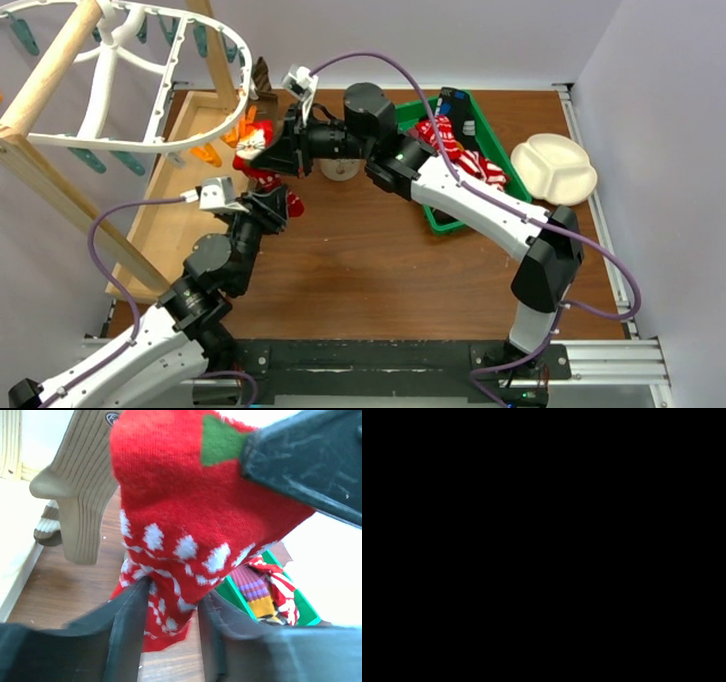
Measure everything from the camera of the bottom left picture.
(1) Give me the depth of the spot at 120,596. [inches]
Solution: 4.2
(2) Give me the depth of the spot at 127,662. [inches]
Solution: 3.6
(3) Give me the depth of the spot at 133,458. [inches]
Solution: 2.8
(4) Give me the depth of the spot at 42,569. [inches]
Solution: 14.8
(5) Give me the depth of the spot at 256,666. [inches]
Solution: 1.7
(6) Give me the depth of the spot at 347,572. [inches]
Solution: 29.2
